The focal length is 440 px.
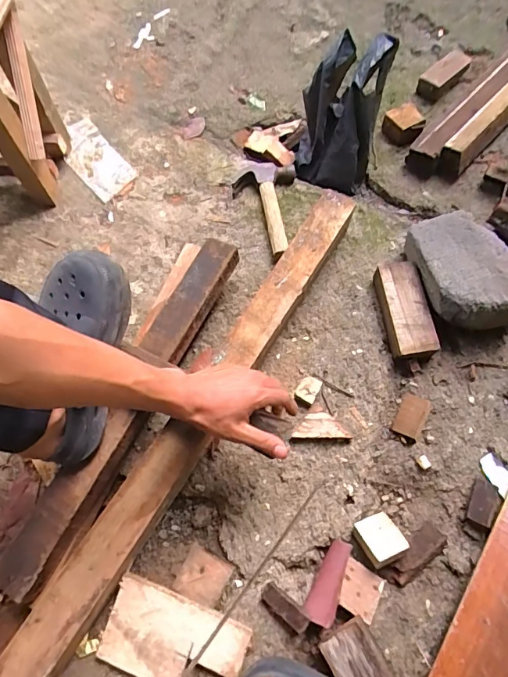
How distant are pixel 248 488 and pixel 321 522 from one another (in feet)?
0.37

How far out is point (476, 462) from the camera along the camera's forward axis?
63.4 cm

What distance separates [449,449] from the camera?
0.65 m

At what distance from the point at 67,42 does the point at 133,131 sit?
368 mm

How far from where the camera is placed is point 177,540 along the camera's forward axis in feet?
2.07

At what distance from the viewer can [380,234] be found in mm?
809

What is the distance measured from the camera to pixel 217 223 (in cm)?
83.9

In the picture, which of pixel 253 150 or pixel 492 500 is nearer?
pixel 492 500

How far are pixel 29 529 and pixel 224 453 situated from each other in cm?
27.1

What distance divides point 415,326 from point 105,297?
1.496 feet

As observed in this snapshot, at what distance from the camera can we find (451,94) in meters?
0.95

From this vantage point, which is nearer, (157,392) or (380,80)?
(157,392)

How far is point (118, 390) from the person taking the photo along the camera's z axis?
402 millimetres

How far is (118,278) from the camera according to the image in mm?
545

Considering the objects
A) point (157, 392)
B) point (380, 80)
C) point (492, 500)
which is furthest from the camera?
point (380, 80)

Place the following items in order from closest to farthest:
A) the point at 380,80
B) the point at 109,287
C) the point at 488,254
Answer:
the point at 109,287
the point at 488,254
the point at 380,80

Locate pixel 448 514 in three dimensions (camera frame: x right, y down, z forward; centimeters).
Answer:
(27.1, 24.5, 61.6)

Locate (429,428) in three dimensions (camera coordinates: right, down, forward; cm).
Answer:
(26.5, 13.5, 66.5)

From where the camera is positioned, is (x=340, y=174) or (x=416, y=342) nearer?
(x=416, y=342)

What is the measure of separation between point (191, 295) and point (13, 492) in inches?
15.87

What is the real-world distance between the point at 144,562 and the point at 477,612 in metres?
0.43

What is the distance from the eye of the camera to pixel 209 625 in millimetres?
539

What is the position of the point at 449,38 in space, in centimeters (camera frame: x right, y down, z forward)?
(46.5, -71.2, 104.7)
